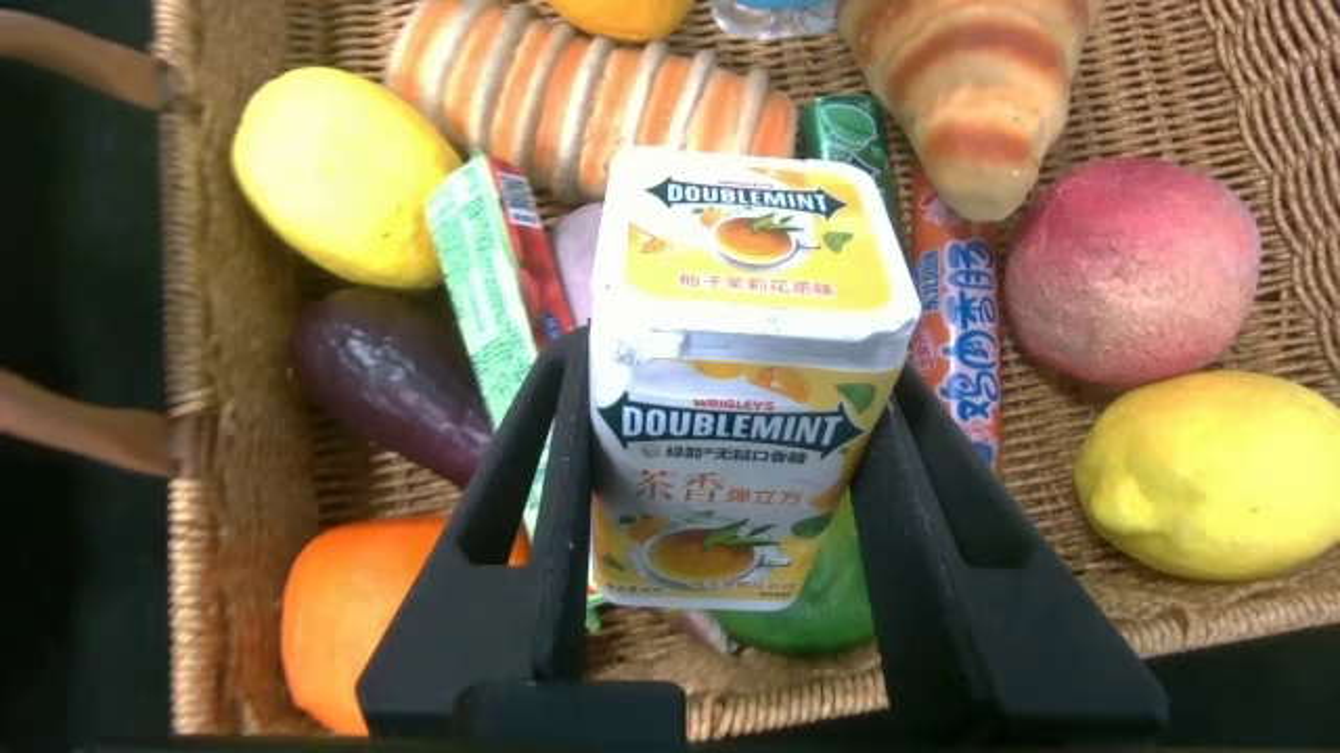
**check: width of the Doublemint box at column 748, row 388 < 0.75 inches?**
No.

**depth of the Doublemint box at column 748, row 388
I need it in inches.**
4.0 inches.

